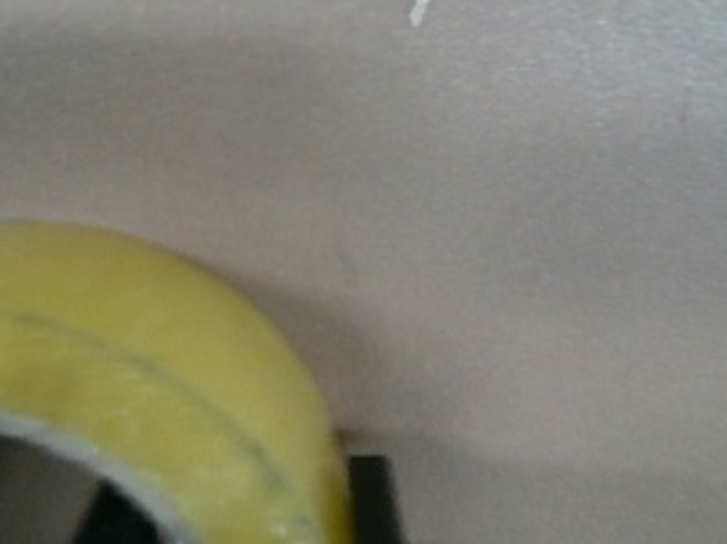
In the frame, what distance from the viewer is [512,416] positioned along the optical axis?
166mm

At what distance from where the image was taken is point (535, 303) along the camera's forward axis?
16.2cm

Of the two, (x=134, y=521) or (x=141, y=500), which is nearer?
(x=141, y=500)

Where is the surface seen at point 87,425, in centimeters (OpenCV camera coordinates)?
(-3.4, 1.9, 11.2)

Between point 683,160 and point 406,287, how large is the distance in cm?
5.2

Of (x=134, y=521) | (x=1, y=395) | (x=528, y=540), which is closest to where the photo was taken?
(x=1, y=395)

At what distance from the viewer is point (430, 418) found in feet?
0.543

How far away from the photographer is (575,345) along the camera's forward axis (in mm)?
164

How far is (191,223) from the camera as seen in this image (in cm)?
15.5

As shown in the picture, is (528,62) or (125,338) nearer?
(125,338)

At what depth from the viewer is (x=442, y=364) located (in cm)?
16.3

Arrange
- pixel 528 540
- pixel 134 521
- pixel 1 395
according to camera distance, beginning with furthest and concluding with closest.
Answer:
pixel 528 540 → pixel 134 521 → pixel 1 395

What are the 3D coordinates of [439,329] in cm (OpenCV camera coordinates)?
(1.3, 1.0, 16.2)

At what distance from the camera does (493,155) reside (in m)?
0.155

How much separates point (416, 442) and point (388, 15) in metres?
0.075

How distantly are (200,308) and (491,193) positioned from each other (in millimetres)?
53

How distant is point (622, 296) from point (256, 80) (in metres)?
0.073

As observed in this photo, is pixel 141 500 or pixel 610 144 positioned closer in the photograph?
pixel 141 500

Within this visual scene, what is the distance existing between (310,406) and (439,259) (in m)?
0.034

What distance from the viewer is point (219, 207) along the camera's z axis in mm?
154

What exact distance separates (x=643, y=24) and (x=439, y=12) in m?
0.034

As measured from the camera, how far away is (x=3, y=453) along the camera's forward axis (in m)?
0.164

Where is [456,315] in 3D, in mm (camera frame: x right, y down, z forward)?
(16, 7, 161)
